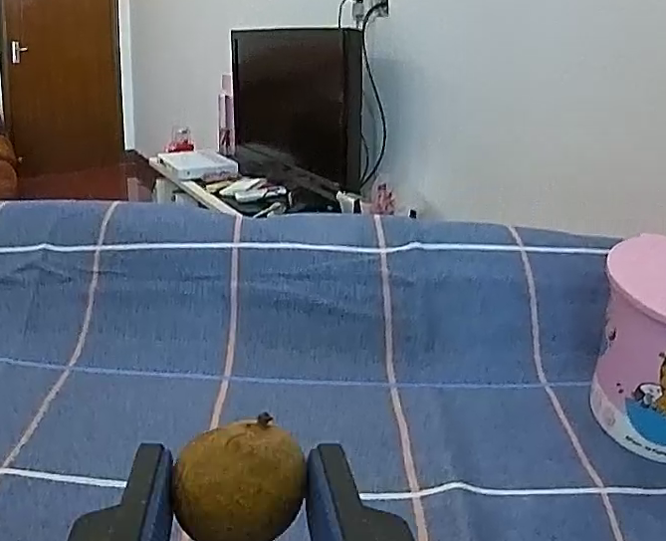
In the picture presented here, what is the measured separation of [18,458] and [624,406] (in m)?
0.29

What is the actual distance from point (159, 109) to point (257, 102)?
6.038 feet

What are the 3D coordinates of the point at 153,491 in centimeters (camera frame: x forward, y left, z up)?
(9.6, 3.0, -3.8)

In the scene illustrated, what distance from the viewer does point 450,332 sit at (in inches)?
13.72

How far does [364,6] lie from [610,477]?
1603 millimetres

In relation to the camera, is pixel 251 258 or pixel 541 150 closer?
pixel 251 258

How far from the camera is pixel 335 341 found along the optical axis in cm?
34.6

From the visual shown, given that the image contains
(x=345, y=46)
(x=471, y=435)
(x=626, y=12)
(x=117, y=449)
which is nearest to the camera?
(x=117, y=449)

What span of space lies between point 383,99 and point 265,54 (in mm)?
471

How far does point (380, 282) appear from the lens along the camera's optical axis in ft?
1.17

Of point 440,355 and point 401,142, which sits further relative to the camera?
point 401,142

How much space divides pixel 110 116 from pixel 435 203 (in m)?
3.34

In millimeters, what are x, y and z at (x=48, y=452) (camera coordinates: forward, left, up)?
(246, 127, -82)

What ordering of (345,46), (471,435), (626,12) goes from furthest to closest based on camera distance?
(345,46), (626,12), (471,435)

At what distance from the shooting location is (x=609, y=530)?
0.22 meters

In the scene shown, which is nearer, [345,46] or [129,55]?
[345,46]

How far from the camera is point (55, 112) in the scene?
3917 millimetres

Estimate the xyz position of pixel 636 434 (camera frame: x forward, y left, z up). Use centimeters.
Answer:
(27.0, -15.4, -7.8)

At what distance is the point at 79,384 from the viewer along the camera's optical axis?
0.30 m

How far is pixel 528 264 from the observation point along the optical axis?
1.188 ft

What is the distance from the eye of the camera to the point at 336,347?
344 mm

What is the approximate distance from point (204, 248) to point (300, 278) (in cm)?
6.2

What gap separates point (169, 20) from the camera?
3.18 meters
